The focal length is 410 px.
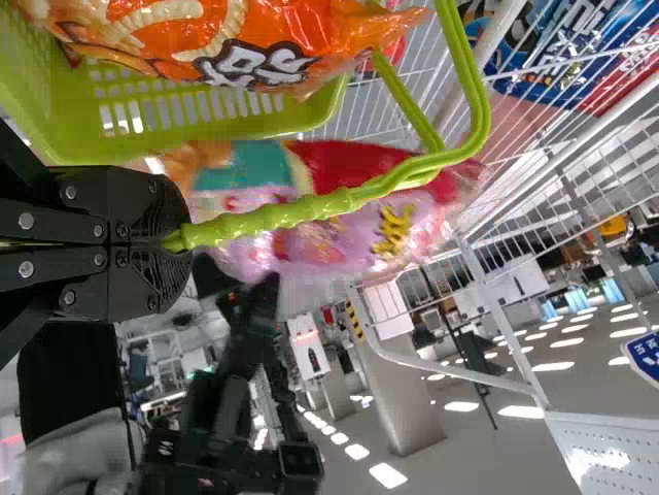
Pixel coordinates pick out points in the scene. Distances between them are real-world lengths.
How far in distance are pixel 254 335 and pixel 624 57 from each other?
16.65 inches

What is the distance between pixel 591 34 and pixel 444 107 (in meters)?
0.165

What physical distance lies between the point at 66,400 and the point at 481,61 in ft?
5.285

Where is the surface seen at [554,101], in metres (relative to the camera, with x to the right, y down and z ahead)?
(0.232, -0.146, 0.413)

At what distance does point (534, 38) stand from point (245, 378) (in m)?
0.406

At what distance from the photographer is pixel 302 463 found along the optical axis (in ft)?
1.353

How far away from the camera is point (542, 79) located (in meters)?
0.423

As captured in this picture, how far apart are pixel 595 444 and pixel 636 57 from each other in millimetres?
528

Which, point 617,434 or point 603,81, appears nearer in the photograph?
point 603,81

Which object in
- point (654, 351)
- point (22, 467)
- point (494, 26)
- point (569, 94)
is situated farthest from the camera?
point (654, 351)

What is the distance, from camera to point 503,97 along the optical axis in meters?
0.469

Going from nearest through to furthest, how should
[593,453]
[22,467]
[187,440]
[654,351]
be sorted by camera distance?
[187,440]
[593,453]
[22,467]
[654,351]

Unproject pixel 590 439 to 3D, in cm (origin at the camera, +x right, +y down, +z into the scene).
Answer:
(38.9, 29.2, 59.5)

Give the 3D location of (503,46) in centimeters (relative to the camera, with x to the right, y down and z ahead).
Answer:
(17.6, -19.9, 40.6)

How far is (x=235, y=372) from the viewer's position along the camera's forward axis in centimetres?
32.7

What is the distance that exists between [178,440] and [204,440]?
1.04 inches

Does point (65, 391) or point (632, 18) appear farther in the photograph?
point (65, 391)

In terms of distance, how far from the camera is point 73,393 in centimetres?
137.4

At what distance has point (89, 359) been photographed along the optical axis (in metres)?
1.433

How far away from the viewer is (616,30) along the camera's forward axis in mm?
342

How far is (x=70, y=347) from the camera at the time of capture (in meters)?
1.413

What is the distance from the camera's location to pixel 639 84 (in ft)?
1.339
